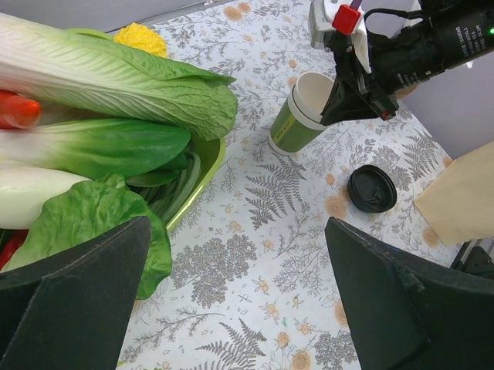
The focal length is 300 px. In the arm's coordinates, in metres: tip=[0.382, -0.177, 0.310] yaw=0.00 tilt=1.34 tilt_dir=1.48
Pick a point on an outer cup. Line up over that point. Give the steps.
Outer cup: at (297, 125)
Going straight down, the gripper lands at: (164, 290)
Gap right in the image ≈ 0.157 m
Gap up in the image ≈ 0.232 m
Image right, in the arm's axes = (cos(yaw), sin(yaw)) = (cos(0.00), sin(0.00)) = (1.000, 0.000)
Image up, in the arm's axes = (-sin(yaw), cos(yaw)) = (0.000, 1.000)
Move = gap right × image right + gap up × image up = 0.157 × (1.000, 0.000) + 0.232 × (0.000, 1.000) = (0.157, 0.232) m
New position = tip + move = (0.382, -0.177) + (0.157, 0.232) = (0.539, 0.055) m
Length of the move = √(0.157² + 0.232²) = 0.280 m
Lined up to begin with (within 0.02 m)? 0.280 ≥ 0.02, so no
